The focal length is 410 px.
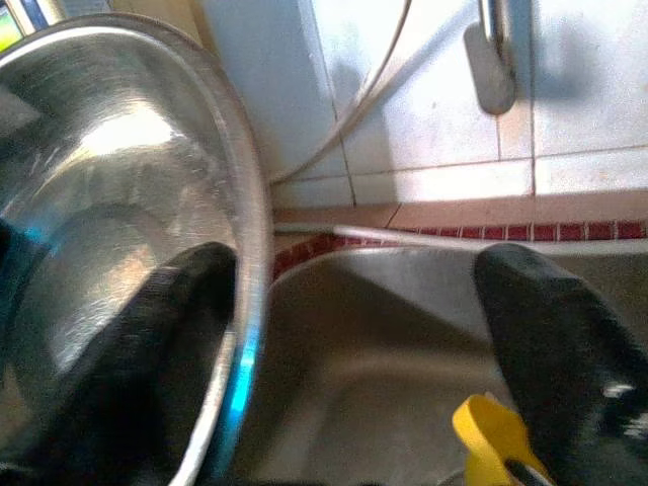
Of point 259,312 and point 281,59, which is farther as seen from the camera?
point 281,59

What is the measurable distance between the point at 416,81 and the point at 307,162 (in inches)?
5.82

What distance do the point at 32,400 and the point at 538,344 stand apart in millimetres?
153

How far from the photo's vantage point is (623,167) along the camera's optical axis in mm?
346

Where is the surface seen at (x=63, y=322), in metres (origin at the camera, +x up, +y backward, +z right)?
(-0.028, -0.137, -0.088)

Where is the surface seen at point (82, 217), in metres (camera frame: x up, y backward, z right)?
(0.008, -0.150, -0.089)

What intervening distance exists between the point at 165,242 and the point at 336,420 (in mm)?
315

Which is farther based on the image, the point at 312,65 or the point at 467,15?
the point at 312,65

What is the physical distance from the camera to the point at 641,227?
0.980ft

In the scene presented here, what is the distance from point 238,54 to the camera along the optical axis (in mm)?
447

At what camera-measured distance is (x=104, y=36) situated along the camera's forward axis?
0.12 metres

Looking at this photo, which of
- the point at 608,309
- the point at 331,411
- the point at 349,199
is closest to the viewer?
the point at 608,309

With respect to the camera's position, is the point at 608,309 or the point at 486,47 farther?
the point at 486,47

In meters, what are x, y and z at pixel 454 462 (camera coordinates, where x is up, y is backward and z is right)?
(-0.180, -0.325, 0.106)

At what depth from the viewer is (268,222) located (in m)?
0.09

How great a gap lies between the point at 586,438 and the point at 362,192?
40.7cm

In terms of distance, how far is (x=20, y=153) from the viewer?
0.478 ft

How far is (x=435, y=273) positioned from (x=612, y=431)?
317mm

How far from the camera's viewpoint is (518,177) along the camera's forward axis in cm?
38.5

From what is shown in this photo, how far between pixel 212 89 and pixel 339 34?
0.34 m

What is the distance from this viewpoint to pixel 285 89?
1.450 feet

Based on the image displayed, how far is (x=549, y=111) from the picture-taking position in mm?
350

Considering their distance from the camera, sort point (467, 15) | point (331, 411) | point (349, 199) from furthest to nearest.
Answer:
point (349, 199) > point (331, 411) > point (467, 15)
